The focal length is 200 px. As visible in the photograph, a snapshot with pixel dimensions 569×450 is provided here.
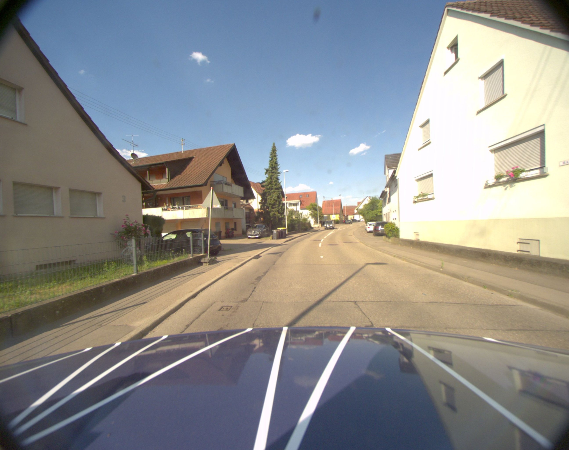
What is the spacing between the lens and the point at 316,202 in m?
66.6

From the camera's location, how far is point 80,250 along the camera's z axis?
7.18 m

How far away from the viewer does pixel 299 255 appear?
569 inches

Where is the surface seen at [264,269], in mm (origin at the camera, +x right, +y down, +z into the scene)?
(-833, 1630, 7780)

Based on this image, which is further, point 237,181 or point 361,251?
point 237,181

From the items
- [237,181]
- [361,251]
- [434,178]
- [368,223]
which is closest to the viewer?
[434,178]

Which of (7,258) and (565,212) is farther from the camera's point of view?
(7,258)

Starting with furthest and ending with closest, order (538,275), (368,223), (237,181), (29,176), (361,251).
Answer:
(368,223), (237,181), (361,251), (29,176), (538,275)

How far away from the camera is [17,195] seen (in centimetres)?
597

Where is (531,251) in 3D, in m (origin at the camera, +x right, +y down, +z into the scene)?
(6.63, 0.65, 5.39)

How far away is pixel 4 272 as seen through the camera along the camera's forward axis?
18.1ft

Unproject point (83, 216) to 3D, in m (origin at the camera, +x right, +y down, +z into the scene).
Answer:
(-7.61, -0.38, 7.50)

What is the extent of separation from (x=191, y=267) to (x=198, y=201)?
47.5 ft

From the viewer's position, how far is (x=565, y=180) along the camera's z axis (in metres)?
4.68

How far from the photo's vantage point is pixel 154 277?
536 cm

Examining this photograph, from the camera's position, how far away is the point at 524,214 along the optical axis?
5.56 metres

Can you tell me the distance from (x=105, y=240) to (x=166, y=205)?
47.1 ft

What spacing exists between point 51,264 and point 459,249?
1438 centimetres

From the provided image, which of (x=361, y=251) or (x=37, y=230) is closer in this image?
(x=37, y=230)

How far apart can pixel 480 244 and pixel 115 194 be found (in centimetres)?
1408

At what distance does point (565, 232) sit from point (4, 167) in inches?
575

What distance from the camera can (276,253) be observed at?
463 inches

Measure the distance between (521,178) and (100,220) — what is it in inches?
562
